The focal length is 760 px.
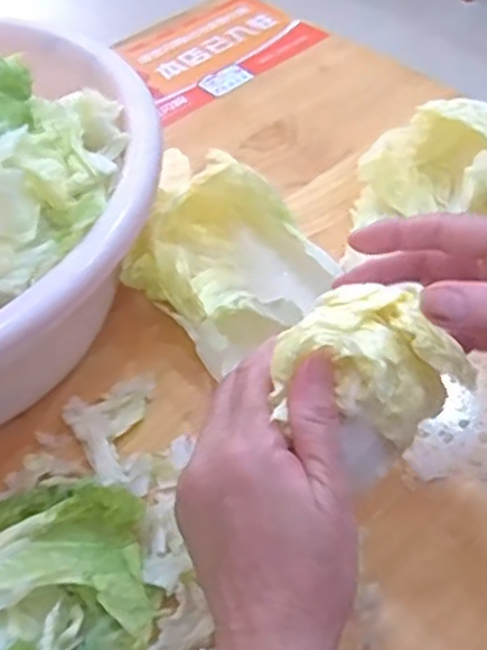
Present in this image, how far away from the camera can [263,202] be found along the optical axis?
0.48 meters

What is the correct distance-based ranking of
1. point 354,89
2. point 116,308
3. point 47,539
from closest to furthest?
1. point 47,539
2. point 116,308
3. point 354,89

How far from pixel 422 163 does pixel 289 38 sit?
9.83 inches

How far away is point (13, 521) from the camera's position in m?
0.39

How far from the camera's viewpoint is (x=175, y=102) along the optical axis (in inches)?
25.77

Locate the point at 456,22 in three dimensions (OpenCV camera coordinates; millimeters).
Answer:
(599, -849, 2059)

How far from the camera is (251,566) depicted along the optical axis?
30.4cm

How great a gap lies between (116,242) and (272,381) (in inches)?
4.61

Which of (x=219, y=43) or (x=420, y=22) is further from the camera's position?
(x=420, y=22)

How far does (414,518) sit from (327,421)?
0.402ft

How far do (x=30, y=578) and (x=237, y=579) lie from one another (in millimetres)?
110

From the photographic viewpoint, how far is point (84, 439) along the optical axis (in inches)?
17.44

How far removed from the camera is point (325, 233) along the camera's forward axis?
1.694 ft

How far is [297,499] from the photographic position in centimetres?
30.0

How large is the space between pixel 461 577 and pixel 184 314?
0.690ft

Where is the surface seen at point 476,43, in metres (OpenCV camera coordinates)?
(0.623, -0.752, 1.958)

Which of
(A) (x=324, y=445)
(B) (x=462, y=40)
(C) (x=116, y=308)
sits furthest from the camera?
(B) (x=462, y=40)

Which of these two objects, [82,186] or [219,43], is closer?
[82,186]

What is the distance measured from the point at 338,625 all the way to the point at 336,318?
0.12 metres

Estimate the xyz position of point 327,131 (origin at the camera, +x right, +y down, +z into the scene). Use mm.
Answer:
(70, -161, 621)

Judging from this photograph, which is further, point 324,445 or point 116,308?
point 116,308

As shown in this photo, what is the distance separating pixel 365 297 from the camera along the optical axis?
0.34 m

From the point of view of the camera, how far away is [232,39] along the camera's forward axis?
711mm
